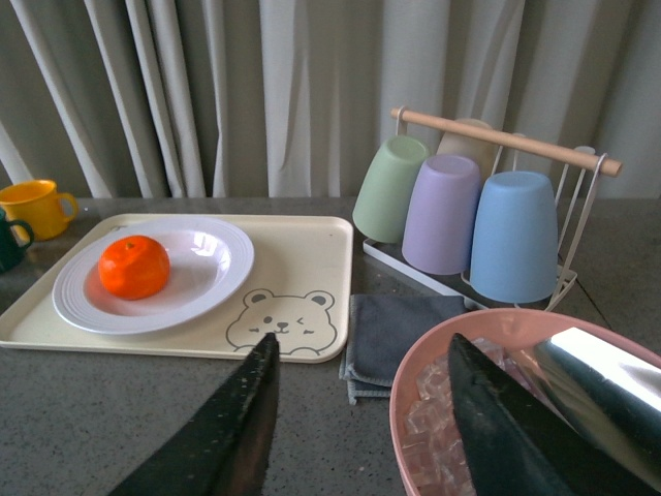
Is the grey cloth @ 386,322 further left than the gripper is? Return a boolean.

False

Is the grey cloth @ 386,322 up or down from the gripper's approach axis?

Down

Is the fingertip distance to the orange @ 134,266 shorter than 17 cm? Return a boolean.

False

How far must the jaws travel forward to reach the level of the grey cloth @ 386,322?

24.9 cm

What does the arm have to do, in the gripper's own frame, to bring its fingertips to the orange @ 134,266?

Left by 22.2 cm, down by 16.5 cm, forward by 30.1 cm

